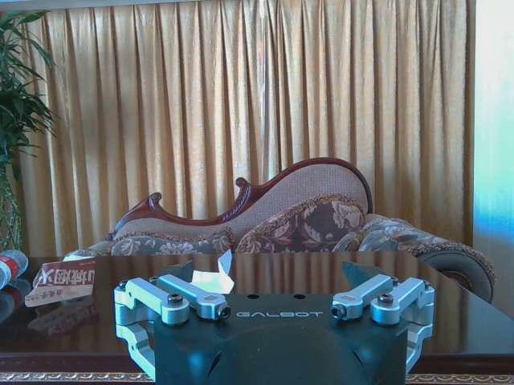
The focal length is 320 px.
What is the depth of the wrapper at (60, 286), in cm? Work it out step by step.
Physical size ≈ 7.1 cm
Endpoints: (56, 261), (63, 301)
Size in the image = √((63 − 56)² + (301 − 261)²) = 41 px
Depth = focal length × physical size / size in the image = 320 × 7.1 / 41 = 55.4 cm
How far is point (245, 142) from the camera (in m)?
2.46
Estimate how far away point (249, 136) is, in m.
2.47
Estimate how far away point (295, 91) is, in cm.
247.5
